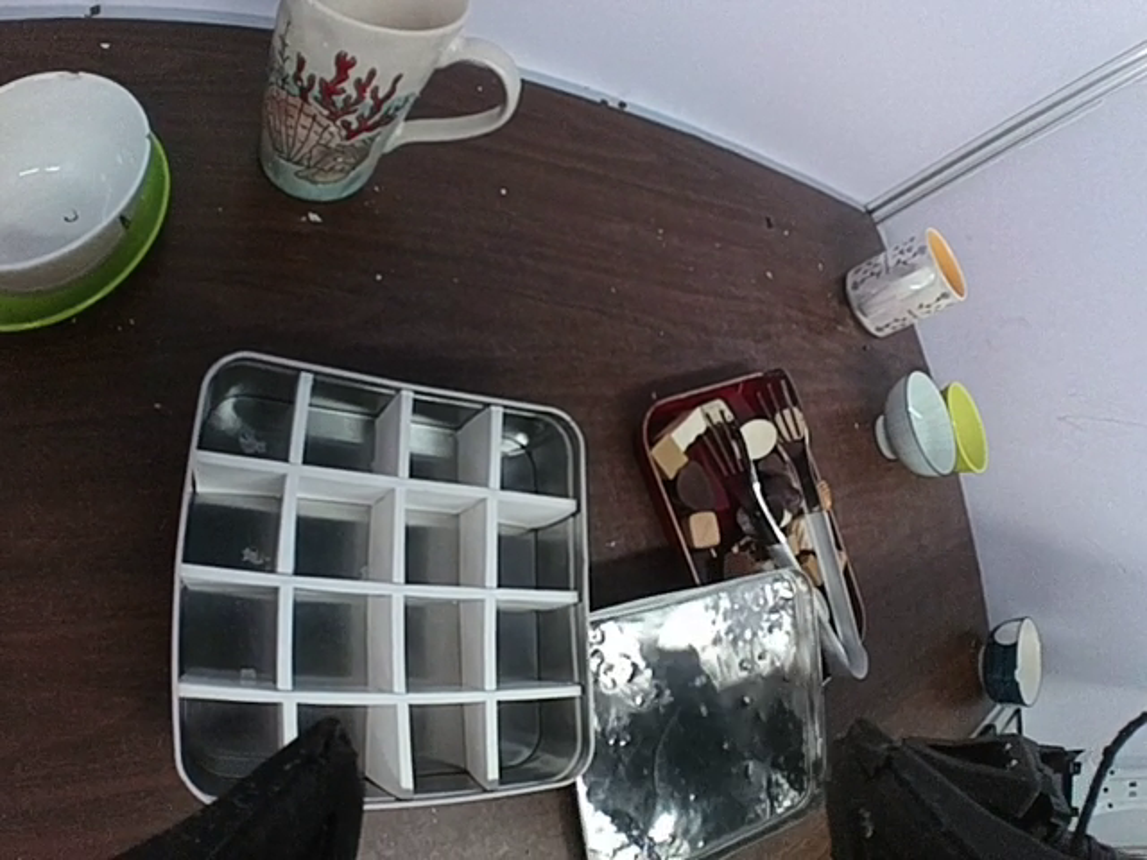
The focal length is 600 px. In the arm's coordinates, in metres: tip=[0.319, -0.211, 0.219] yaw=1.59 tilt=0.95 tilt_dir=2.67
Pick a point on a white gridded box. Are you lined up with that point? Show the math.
White gridded box: at (384, 565)
Spot straight below the gripper: (377, 702)
Offset right in the picture ≈ 0.002 m
Offset up in the picture ≈ 0.060 m
Picture right, in the arm's axes = (cos(yaw), sin(yaw)) = (cos(1.59), sin(1.59)) = (-0.019, 1.000)
Picture up, in the arm's axes = (-sin(yaw), cos(yaw)) = (-1.000, -0.019)
Move = offset right × picture right + offset up × picture up = 0.002 × (-0.019, 1.000) + 0.060 × (-1.000, -0.019) = (-0.060, 0.001) m
Goal = tip + move = (0.319, -0.211) + (-0.060, 0.001) = (0.259, -0.210) m
Length of the move = √((-0.060)² + 0.001²) = 0.060 m
Lined up (within 0.02 m)? 0.060 ≥ 0.02, so no
